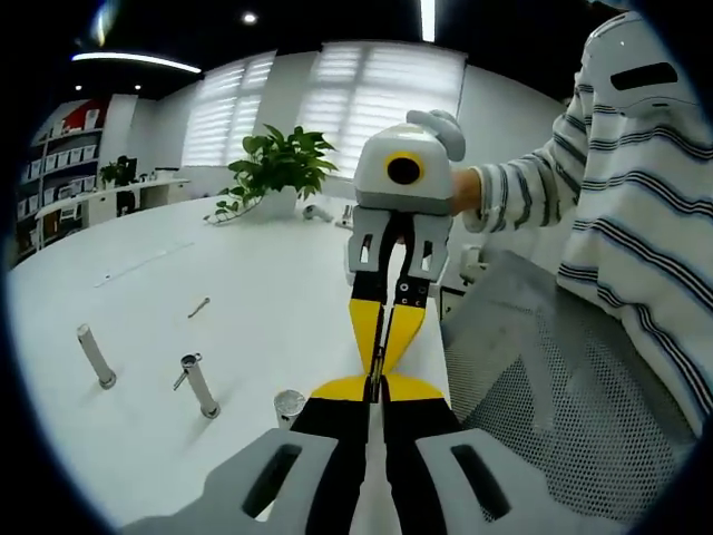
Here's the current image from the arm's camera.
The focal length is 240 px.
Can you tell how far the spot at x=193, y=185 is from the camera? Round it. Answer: 2.73 metres
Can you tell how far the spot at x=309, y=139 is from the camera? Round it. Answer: 0.74 metres
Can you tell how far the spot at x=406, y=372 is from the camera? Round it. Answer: 0.25 metres
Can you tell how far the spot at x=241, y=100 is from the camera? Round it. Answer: 2.23 metres
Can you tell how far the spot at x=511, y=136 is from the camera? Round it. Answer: 1.83 metres
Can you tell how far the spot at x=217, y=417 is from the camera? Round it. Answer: 0.14 metres
